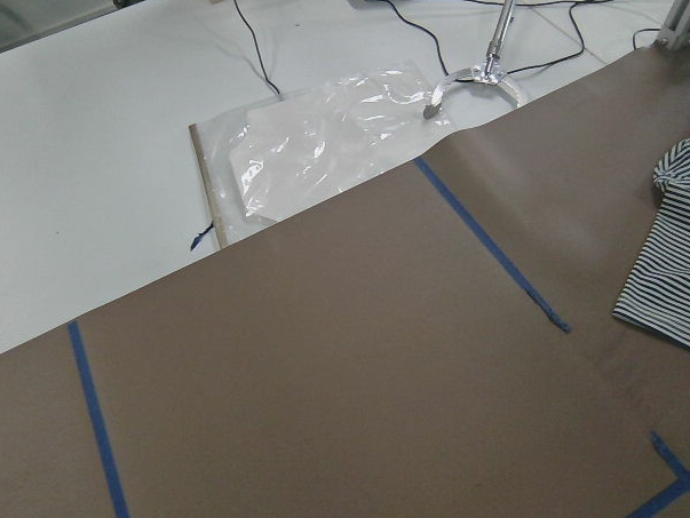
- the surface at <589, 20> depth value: 0.896 meters
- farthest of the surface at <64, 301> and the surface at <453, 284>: The surface at <64, 301>
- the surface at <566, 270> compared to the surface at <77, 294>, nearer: The surface at <566, 270>
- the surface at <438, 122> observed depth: 0.779 meters
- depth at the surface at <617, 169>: 0.590 meters
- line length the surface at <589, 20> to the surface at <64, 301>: 0.919 meters
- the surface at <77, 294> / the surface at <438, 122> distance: 0.542 meters
